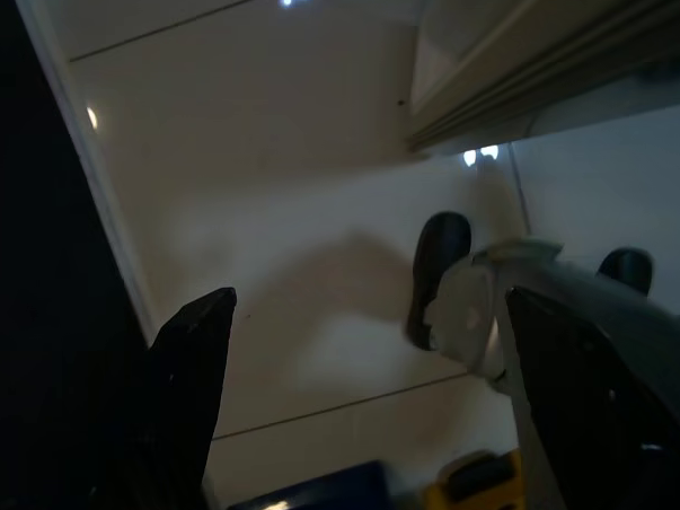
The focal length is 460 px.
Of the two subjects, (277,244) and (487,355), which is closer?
(487,355)

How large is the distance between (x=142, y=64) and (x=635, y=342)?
65.2 centimetres

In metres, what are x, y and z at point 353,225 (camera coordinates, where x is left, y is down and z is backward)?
(-0.019, -0.042, -0.641)

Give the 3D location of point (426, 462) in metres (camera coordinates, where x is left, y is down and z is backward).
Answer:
(-0.135, 0.322, -0.703)

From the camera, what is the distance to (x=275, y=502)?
712 mm

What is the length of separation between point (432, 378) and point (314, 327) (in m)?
0.19

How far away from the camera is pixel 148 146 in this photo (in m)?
0.63

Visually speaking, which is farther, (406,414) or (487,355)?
(406,414)

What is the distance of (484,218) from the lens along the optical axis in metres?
0.64

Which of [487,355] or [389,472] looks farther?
[389,472]

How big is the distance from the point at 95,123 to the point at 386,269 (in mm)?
448

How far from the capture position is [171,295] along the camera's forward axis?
667 millimetres

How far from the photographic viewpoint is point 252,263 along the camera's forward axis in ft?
2.15

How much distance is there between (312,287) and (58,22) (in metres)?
0.49

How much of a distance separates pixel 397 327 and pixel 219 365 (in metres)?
0.58

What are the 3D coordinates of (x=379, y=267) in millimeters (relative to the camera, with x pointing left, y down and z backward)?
(-56, 18, -650)

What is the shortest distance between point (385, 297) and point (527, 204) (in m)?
0.24

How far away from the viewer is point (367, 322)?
0.67m

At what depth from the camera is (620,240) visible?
2.086 feet

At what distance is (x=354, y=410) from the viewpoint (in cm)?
69.0

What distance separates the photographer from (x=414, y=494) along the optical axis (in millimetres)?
712
